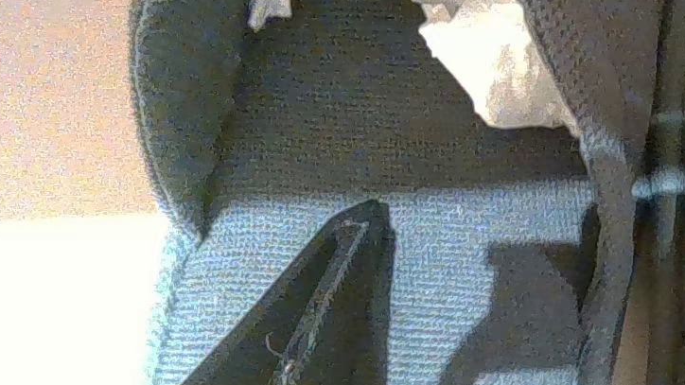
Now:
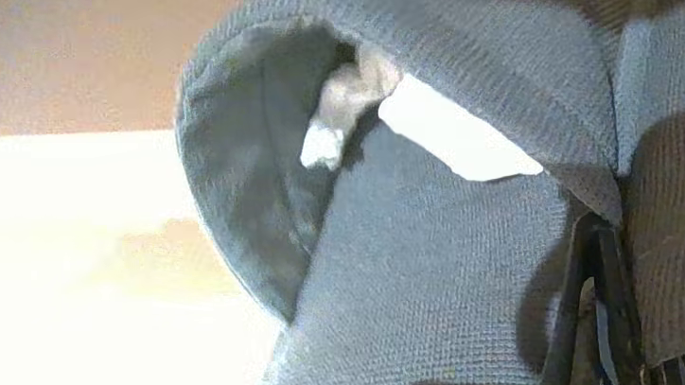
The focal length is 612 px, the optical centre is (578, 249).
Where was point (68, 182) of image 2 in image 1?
out of view
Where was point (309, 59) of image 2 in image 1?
out of view
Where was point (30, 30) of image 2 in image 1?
out of view
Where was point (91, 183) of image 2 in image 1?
out of view
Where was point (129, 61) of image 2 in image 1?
out of view
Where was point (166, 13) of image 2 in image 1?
out of view
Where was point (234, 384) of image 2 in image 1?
out of view
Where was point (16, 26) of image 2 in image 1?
out of view
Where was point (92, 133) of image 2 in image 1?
out of view
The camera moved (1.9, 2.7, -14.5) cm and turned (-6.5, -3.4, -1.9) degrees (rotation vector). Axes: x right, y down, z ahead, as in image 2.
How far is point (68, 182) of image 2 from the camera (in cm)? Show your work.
Same point in image 1: out of view, so can't triangulate
Depth ≈ 25.5 cm
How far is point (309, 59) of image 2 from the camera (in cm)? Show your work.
Same point in image 1: out of view, so can't triangulate
Depth ≈ 13.1 cm
